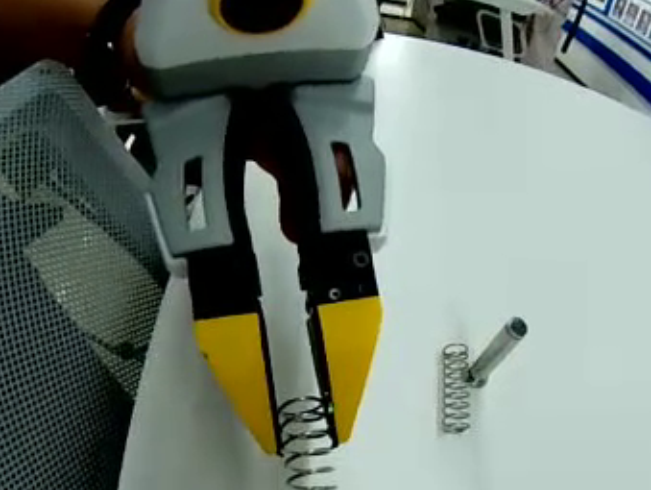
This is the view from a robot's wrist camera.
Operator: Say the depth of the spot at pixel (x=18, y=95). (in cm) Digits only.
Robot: 17.0
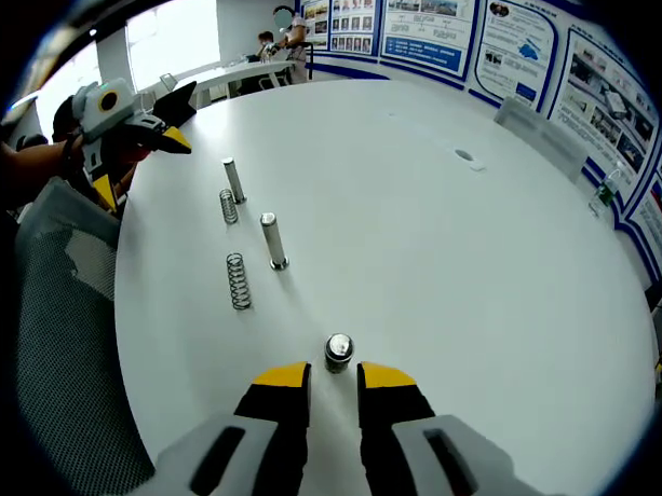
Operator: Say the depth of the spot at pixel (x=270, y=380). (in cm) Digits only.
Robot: 8.6
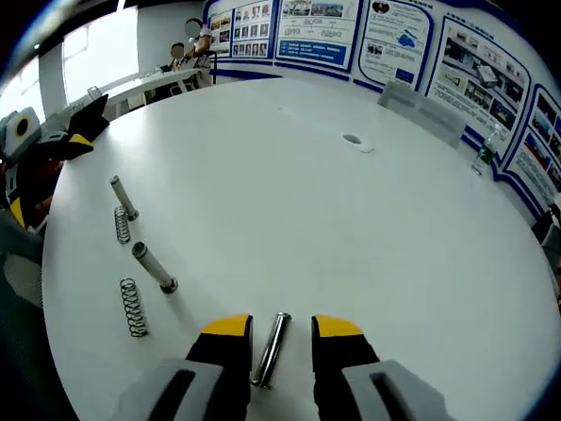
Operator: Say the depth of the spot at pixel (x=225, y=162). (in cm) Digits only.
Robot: 27.2
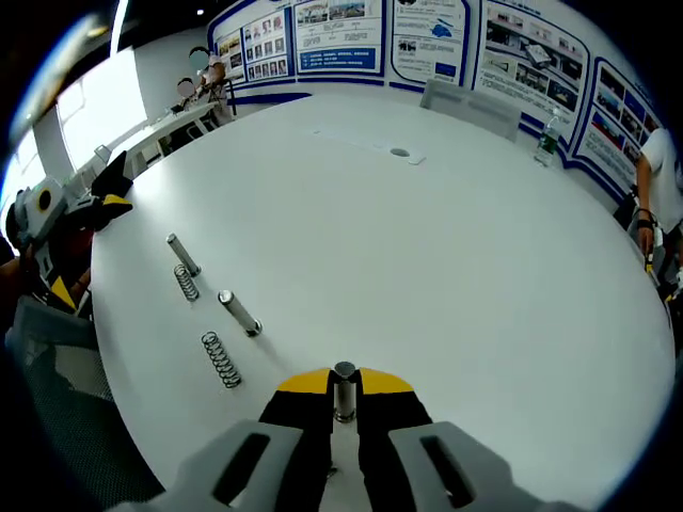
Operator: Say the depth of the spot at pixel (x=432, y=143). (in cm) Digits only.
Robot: 44.8
